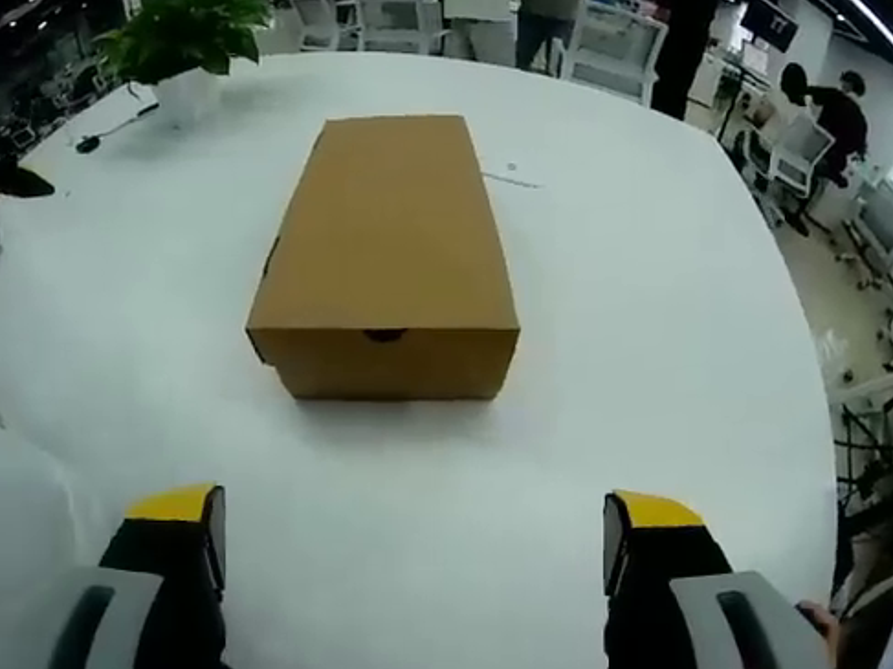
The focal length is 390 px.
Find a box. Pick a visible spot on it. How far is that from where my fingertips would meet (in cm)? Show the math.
Where the fingertips would meet: at (431, 479), depth ≈ 12.8 cm
Box: at (384, 297), depth ≈ 21.9 cm
Ahead = object depth - fingertip depth = 21.9 - 12.8 = 9.1 cm
Right of the fingertips ≈ -2.0 cm
Down from the fingertips ≈ -6.9 cm
Total distance = √(ahead² + right² + down²) = √(9.1² + (-2.0)² + (-6.9)²) = 11.6 cm
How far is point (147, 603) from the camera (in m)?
0.047
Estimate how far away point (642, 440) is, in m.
0.249
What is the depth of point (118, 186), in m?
0.528
